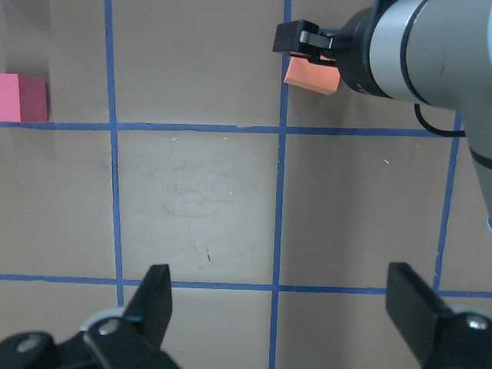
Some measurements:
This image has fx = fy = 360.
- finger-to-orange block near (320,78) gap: 32 centimetres
